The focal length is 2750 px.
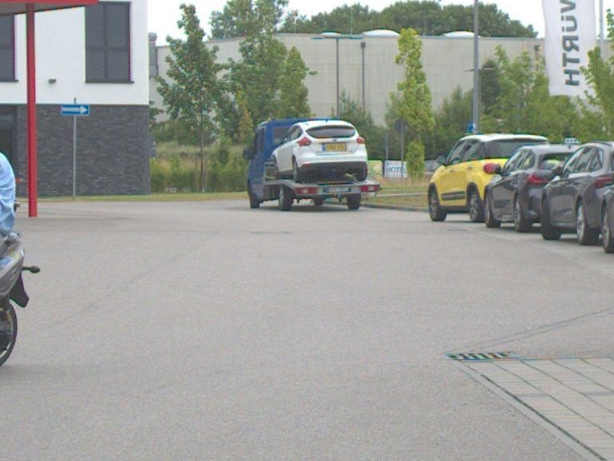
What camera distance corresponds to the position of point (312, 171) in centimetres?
7004

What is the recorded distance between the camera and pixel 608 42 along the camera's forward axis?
67.9 m

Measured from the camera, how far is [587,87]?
6802 centimetres

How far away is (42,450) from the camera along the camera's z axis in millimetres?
13018

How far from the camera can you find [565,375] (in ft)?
57.2

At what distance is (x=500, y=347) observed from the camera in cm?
1964
